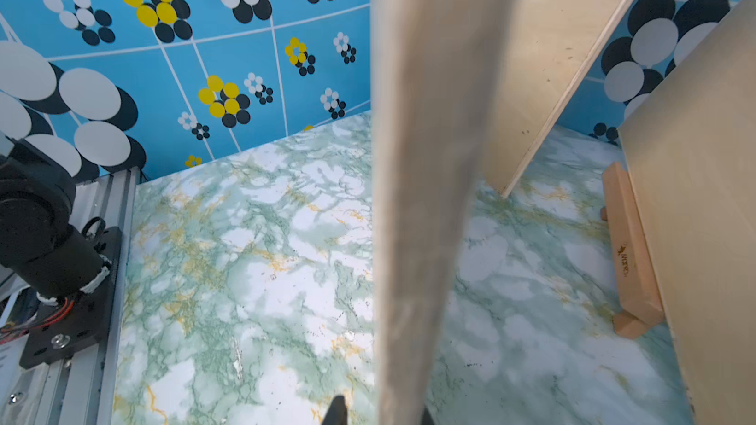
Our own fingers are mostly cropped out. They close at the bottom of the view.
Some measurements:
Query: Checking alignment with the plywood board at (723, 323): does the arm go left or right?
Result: right
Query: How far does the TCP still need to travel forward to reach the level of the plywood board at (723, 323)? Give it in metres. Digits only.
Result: 0.072
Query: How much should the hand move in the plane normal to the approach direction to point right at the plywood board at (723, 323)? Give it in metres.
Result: right 0.197 and down 0.030
